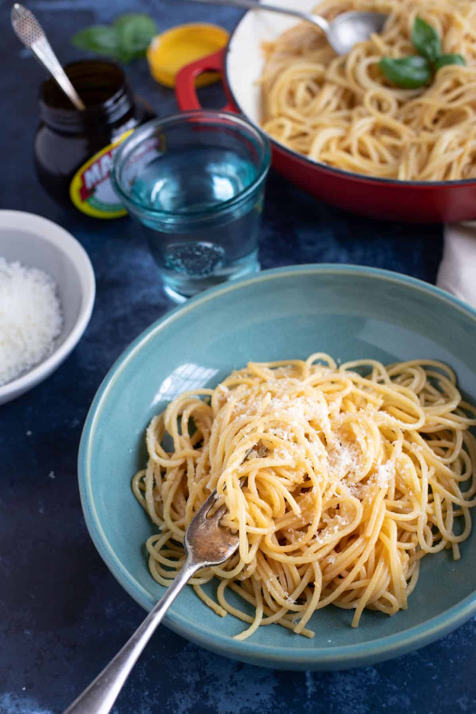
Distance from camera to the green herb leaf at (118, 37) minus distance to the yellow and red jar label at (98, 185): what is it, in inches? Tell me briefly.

By about 5 inches.

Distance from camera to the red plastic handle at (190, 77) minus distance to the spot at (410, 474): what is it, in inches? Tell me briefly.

By about 5 inches.

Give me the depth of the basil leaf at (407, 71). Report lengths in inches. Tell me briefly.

Close to 25 inches.

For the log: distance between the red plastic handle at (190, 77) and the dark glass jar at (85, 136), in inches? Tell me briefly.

I get 3 inches.

